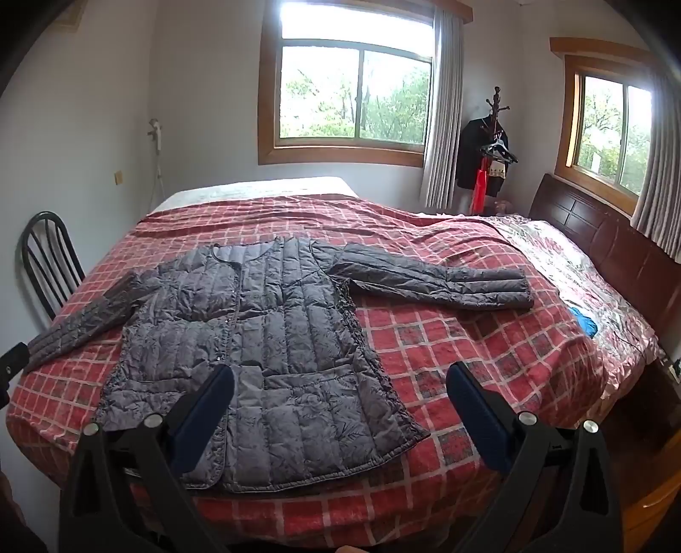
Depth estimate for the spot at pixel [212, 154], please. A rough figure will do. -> About 1.79 metres
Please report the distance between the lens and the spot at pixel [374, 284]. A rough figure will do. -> About 0.52 metres
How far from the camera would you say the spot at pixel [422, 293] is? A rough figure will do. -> About 0.51 metres
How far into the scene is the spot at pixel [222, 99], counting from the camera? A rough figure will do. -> About 1.55 metres
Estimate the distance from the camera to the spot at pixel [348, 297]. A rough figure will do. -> About 0.49 metres
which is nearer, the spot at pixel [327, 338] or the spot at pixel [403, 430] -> The spot at pixel [403, 430]
